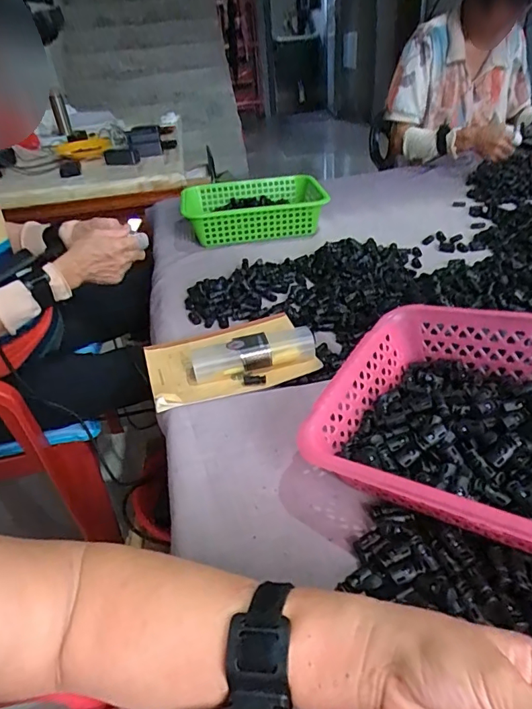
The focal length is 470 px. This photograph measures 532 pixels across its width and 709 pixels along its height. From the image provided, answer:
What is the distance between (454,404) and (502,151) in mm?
1010

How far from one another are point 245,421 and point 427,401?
0.633ft

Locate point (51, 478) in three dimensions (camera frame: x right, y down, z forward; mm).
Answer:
(-371, 214, 817)

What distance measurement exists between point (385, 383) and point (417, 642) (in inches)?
10.63

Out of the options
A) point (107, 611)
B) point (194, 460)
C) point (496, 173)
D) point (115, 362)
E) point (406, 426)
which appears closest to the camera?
point (107, 611)

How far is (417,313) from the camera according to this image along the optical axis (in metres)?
0.497

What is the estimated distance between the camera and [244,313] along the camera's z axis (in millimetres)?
727

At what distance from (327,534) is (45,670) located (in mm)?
220

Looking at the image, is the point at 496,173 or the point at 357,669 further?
the point at 496,173

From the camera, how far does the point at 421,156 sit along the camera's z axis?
129.6 cm

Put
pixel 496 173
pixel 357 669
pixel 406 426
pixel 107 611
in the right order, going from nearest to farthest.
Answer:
pixel 357 669 < pixel 107 611 < pixel 406 426 < pixel 496 173

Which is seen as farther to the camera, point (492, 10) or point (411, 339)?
point (492, 10)

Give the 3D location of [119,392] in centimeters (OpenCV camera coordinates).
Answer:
(-24.1, 6.2, 77.8)

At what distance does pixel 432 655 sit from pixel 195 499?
9.40 inches

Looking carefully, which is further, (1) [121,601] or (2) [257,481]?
(2) [257,481]

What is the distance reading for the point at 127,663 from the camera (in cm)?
27.8

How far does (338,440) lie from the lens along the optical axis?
434 millimetres

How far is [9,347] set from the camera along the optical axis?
0.742 metres

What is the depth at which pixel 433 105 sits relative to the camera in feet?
4.207

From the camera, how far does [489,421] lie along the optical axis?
39.8cm

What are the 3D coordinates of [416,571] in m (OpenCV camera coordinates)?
(0.111, 0.159, 0.347)

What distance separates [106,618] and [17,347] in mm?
579

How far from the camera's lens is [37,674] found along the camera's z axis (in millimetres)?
285
